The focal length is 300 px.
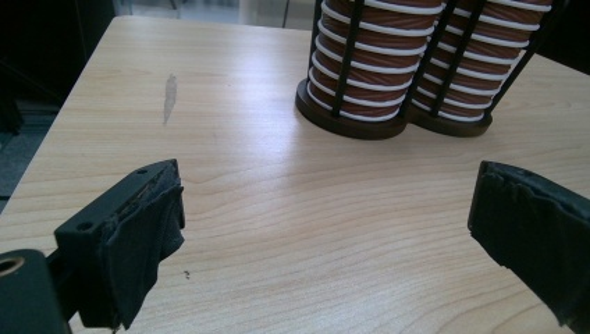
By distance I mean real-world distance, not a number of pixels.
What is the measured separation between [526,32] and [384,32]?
13.0 centimetres

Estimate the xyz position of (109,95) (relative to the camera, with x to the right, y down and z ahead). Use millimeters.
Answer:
(-154, -59, 248)

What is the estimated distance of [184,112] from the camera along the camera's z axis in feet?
0.81

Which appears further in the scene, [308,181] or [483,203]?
[308,181]

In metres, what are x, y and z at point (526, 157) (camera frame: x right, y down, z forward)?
(0.211, -0.008, 0.273)

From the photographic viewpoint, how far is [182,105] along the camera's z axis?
254 mm

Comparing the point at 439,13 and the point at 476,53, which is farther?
the point at 476,53

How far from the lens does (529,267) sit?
0.07 metres

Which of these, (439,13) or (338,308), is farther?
(439,13)

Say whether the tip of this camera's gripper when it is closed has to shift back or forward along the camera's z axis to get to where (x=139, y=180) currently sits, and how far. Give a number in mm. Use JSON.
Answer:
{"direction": "back", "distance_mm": 38}

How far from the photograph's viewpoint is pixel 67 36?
111.2cm

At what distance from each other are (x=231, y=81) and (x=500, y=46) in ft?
0.78

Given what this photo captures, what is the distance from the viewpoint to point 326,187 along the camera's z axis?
0.20m

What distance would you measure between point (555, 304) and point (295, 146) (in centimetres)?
18.0

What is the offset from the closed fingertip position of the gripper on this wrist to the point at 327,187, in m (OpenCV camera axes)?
(0.012, 0.006, 0.087)

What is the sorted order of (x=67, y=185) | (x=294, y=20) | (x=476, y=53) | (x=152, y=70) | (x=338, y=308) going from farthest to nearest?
(x=294, y=20) → (x=152, y=70) → (x=476, y=53) → (x=67, y=185) → (x=338, y=308)

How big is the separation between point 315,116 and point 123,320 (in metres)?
0.21

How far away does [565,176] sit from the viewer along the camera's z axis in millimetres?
258

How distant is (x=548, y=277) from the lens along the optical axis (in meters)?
0.07

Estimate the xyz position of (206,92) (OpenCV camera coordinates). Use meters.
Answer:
(-0.082, -0.069, 0.278)

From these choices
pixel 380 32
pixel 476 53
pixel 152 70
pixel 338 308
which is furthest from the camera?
pixel 152 70

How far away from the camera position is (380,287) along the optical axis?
14.7 centimetres

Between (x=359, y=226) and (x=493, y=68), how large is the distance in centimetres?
19.0

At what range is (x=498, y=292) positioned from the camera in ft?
0.51

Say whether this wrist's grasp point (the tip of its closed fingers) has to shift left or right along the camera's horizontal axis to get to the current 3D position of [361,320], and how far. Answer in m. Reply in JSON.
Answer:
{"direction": "right", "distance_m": 0.020}

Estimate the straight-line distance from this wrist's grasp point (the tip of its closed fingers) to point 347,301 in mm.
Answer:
62

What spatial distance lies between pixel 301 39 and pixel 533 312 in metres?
0.42
